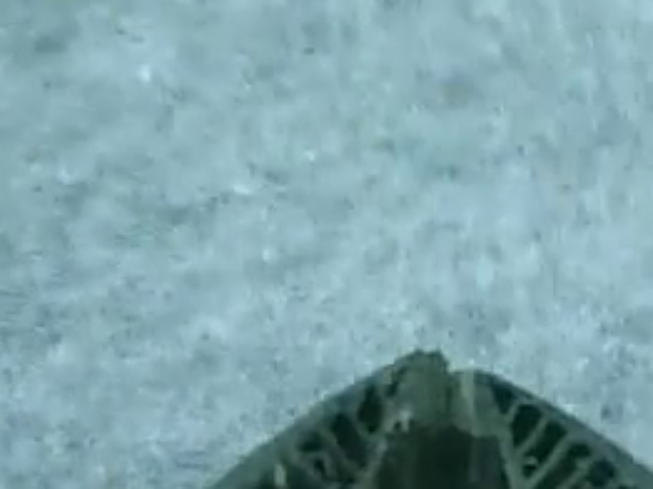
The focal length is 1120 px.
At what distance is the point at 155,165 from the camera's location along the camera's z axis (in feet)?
0.747

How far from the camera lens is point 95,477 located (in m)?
0.220

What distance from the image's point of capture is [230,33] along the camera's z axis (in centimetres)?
23.1

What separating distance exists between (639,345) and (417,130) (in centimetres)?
6.1

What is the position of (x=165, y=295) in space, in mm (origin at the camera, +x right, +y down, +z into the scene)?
(-30, 9, 224)

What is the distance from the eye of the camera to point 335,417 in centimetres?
11.3

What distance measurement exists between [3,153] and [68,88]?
0.017 m

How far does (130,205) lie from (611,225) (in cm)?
9.3

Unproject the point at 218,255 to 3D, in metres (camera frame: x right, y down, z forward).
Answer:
(-0.020, 0.002, 0.224)

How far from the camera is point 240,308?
0.728 feet

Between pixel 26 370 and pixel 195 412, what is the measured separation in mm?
32

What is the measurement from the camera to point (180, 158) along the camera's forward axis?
0.228 meters

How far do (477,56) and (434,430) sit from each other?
0.128 m

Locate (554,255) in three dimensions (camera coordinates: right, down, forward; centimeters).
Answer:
(4.4, 0.2, 21.5)

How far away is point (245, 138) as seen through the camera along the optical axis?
0.745 ft

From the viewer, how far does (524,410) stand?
112 mm

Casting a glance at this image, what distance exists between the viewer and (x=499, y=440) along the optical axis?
0.108 meters

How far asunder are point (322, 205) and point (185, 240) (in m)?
0.027
